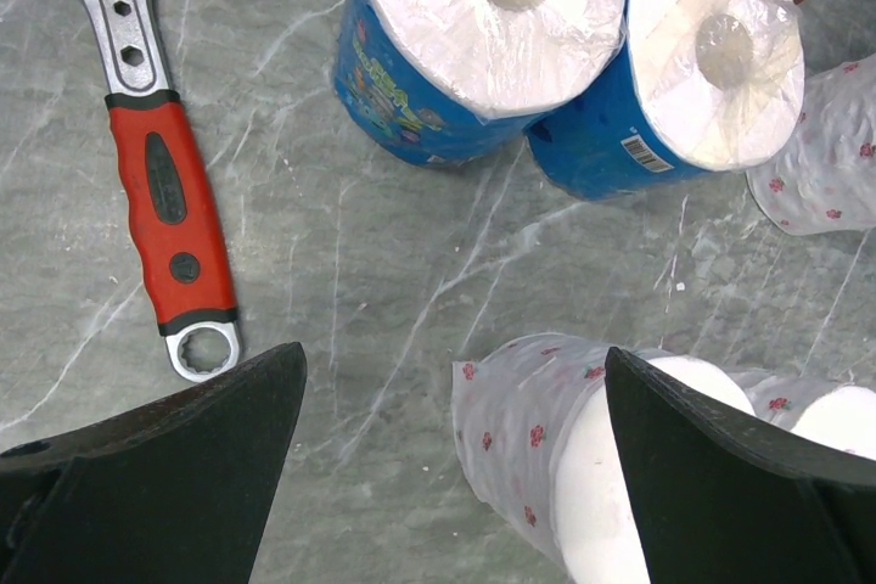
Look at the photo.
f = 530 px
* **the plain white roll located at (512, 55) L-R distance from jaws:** Right 2.0 cm
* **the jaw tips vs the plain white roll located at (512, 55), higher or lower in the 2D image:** Lower
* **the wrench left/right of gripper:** Left
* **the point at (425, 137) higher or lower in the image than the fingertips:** Higher
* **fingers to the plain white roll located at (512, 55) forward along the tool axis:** 11.6 cm
